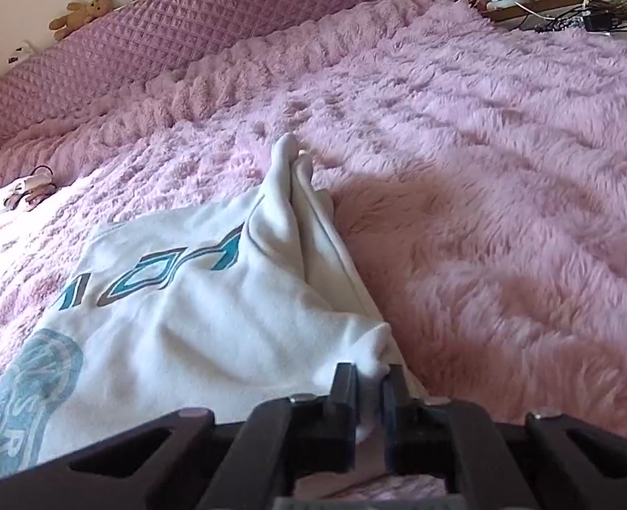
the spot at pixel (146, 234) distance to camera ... 42.4 centimeters.
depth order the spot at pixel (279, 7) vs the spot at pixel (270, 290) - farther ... The spot at pixel (279, 7).
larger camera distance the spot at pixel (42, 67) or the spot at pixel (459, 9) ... The spot at pixel (42, 67).
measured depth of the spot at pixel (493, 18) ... 121.3 centimeters.
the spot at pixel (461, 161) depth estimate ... 37.5 centimeters.
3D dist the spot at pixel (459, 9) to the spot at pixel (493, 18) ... 10.5 centimeters.
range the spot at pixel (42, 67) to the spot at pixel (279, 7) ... 107.5 centimeters.
